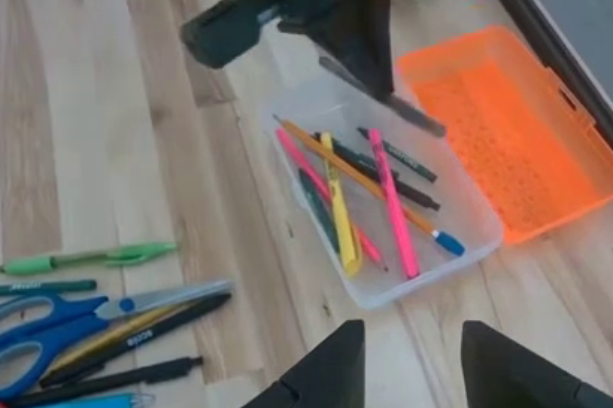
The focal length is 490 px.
Prompt: Placing a thin print of this photo face down on a lightbox and looking down through the paper, which side would the green pen at pixel (126, 255) appear on: right or left?
Response: right

Prompt: For a loop over y counting up from 0 in top-left-origin pixel coordinates, which is reached first, the scissors or the green pen at pixel (126, 255)?
Response: the green pen

Prompt: For the scissors to be kept by the crop, which half of the frame should be trimmed off, right or left?
Response: right

Prompt: Counting everything to the gripper's left as seen by the camera, is the scissors one of the things counted?
Response: yes

Prompt: Measuring the gap starting at the blue pen at pixel (106, 407) and ending at the gripper, which direction would the ruler point, from the camera's view, left or right?
Response: right

